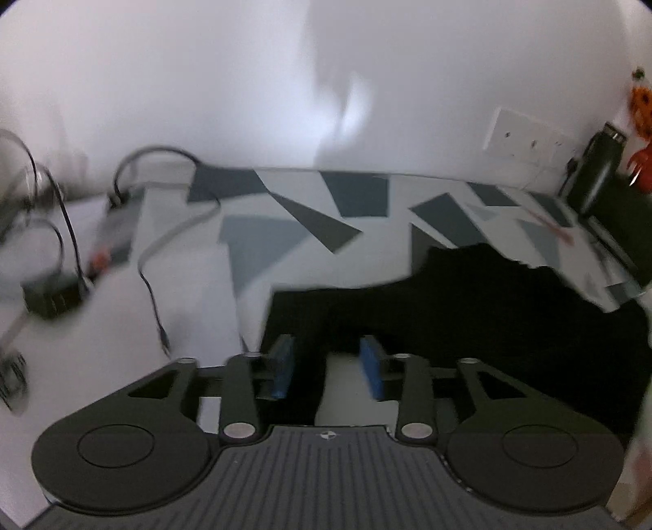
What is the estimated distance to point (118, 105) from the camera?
0.966 ft

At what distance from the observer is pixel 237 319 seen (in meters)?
0.249

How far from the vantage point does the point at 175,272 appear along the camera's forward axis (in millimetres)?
276

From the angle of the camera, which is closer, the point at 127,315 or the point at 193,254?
the point at 127,315

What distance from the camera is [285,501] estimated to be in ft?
0.132

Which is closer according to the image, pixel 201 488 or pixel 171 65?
pixel 201 488

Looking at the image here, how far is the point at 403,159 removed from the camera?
18.12 inches

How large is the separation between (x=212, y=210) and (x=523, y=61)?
552 mm

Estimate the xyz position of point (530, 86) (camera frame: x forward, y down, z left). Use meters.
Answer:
(0.380, -0.330, -0.368)

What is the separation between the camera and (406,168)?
47.3 centimetres

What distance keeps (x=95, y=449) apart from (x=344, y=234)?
317 millimetres

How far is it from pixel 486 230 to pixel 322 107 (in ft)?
0.959

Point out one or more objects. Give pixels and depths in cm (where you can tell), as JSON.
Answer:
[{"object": "patterned table", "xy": [285, 241], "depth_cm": 32.2}, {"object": "small black box", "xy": [53, 300]}, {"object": "garment", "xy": [468, 310]}]

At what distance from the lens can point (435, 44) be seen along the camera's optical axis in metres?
0.325

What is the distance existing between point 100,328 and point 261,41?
36.7 centimetres

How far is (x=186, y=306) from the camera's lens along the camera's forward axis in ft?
0.824

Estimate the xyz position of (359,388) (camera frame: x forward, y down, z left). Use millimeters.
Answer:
(217, 90, -25)
